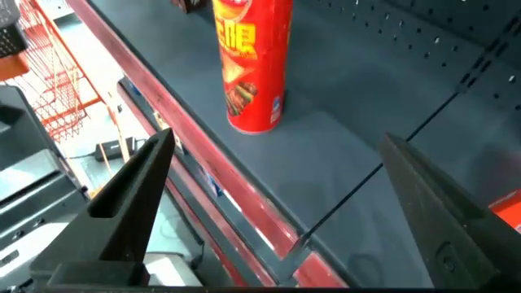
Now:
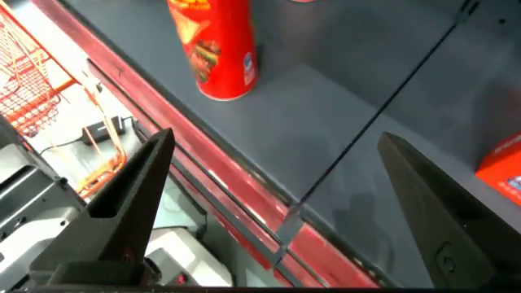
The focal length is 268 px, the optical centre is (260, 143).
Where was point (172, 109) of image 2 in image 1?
[202, 135]
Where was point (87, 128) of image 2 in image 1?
[102, 144]
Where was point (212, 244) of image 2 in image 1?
[205, 277]
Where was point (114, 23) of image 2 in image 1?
[160, 56]
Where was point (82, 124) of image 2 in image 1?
[98, 141]
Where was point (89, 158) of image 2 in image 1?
[97, 173]
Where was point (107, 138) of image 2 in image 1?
[119, 157]
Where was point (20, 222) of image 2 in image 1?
[39, 223]
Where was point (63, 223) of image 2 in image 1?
hidden
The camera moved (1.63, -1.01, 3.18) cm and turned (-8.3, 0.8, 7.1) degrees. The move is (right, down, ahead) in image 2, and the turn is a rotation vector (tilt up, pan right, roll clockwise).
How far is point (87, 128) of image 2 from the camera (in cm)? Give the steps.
Match in image 1: (102, 144)
Lens distortion: small
With the camera's turn undone = (102, 144) rotated by (8.3, -0.8, -7.1) degrees = (95, 125)
Shift in x = 95 − 87 = 8 px, too small to triangulate
Estimated depth ≈ 126.3 cm
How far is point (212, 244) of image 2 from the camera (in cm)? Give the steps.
Match in image 1: (205, 277)
Lens distortion: small
With the camera's turn undone = (205, 277) rotated by (8.3, -0.8, -7.1) degrees = (218, 237)
Shift in y = 237 − 244 = -7 px, too small to triangulate
Estimated depth ≈ 103.0 cm
